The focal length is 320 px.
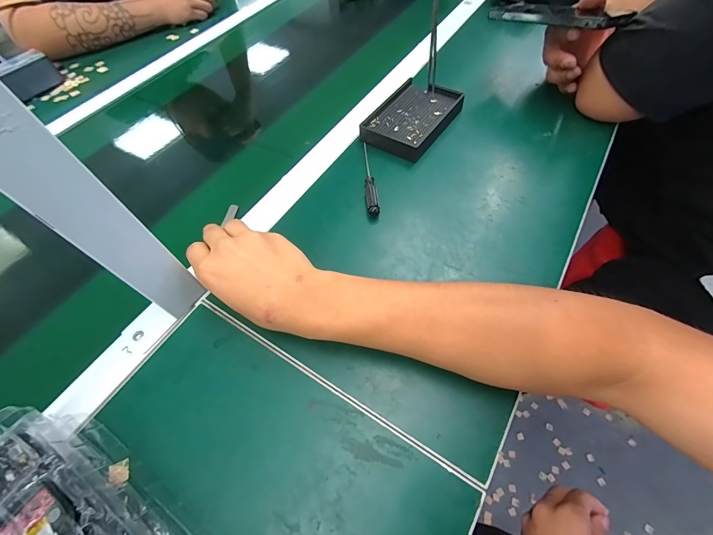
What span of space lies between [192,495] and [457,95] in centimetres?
53.3

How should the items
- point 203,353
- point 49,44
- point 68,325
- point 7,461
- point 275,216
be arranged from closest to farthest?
point 7,461 → point 203,353 → point 275,216 → point 49,44 → point 68,325

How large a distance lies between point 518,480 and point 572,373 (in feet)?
2.605

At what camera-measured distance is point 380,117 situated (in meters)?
0.449

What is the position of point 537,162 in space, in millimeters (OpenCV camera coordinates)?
(225, -131, 403)

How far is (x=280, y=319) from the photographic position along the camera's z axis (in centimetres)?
26.8

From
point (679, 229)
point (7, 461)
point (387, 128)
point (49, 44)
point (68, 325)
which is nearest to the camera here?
point (7, 461)

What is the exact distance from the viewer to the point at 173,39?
2.240 ft

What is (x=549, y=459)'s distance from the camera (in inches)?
32.86

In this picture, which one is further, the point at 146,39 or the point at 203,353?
the point at 146,39

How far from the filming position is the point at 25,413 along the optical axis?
239 mm

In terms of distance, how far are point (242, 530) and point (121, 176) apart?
202.1cm

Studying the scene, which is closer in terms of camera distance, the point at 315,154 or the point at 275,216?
the point at 275,216

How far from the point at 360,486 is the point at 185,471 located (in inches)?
5.33

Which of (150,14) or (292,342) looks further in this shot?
(150,14)

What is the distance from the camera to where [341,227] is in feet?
1.210

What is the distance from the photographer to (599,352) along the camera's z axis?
214 millimetres

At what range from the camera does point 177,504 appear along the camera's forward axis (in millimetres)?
239

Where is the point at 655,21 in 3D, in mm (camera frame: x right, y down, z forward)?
(312, -256, 338)

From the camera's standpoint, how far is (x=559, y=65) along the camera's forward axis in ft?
1.367

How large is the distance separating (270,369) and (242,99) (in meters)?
0.983

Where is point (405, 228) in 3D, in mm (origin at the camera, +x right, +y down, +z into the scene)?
(55, -45, 367)

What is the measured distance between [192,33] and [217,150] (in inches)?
16.07
